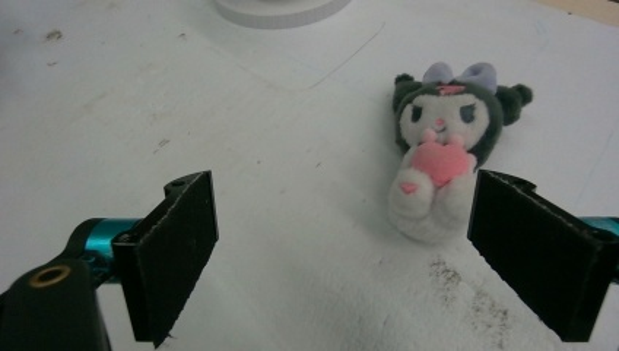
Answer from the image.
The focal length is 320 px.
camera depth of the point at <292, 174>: 9 inches
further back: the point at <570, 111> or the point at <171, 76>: the point at <171, 76>
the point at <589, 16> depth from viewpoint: 12 inches
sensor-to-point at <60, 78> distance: 12 inches
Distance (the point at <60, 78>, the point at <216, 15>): 7 inches
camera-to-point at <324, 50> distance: 12 inches
